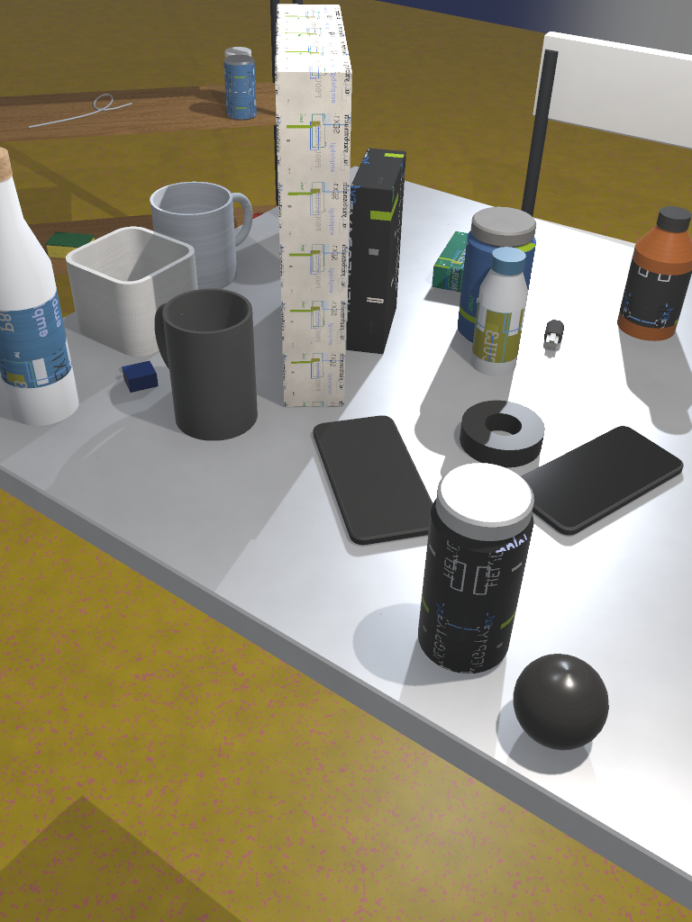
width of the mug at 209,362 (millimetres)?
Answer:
72mm
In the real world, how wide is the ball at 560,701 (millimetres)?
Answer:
55mm
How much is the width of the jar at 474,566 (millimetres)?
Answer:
59mm
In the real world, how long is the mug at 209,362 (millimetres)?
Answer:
129mm
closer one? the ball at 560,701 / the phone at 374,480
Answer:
The ball
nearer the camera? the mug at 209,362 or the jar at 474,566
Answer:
The jar
